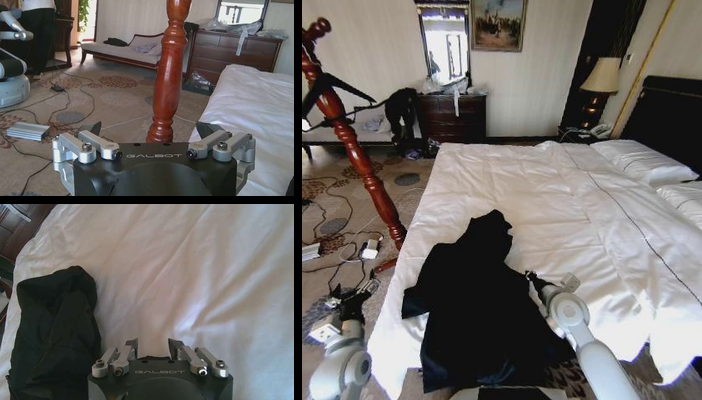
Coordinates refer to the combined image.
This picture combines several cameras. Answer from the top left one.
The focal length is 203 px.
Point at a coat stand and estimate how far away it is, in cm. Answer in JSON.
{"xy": [171, 56], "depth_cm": 68.1}
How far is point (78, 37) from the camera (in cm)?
545.4
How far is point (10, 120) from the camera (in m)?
1.593
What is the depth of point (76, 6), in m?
4.846
